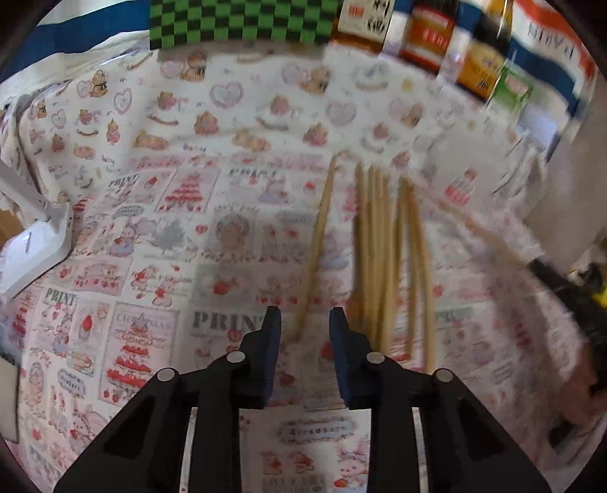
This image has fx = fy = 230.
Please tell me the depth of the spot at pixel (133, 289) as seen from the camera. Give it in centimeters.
13.6
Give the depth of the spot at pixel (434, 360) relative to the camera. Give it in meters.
0.137
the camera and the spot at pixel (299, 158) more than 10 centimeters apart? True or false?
True.
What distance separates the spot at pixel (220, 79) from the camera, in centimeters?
18.1
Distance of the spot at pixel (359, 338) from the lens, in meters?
0.092
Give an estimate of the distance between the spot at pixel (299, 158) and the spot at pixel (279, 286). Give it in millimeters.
178
